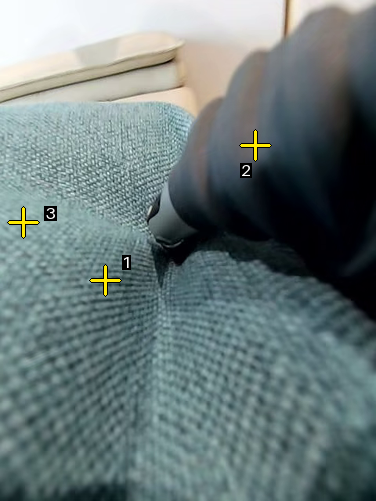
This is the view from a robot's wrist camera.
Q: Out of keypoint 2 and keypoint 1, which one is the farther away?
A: keypoint 1
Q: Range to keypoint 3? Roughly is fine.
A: about 78 mm
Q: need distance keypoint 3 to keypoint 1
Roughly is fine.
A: about 32 mm
